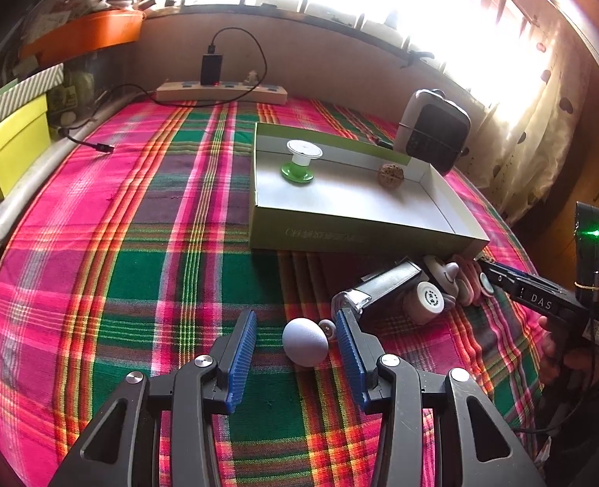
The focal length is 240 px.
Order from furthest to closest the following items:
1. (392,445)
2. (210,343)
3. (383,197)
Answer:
(383,197)
(210,343)
(392,445)

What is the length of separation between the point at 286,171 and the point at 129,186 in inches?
5.89

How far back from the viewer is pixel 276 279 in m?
0.149

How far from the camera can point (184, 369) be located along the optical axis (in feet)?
0.222

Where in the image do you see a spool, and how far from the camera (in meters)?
(302, 164), 0.215 meters

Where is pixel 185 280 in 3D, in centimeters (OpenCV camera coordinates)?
(-6.8, 2.2, 13.1)

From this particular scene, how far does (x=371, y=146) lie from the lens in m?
0.262

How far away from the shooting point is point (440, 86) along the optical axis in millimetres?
494

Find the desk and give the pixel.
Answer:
(122, 261)

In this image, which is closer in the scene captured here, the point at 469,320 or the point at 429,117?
the point at 469,320

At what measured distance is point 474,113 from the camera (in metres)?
0.558

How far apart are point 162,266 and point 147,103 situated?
1.288 feet

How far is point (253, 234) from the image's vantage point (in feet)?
0.478

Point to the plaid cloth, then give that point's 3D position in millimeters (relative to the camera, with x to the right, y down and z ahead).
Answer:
(141,261), at (-102, 11, 130)

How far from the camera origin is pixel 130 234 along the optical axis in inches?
5.52

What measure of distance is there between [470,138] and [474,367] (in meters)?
0.835

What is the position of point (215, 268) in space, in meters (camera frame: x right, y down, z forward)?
(-0.052, 0.016, 0.142)

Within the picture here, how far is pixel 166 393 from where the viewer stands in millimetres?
60

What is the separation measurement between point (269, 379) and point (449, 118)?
15.78 inches

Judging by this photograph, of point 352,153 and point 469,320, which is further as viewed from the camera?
point 352,153
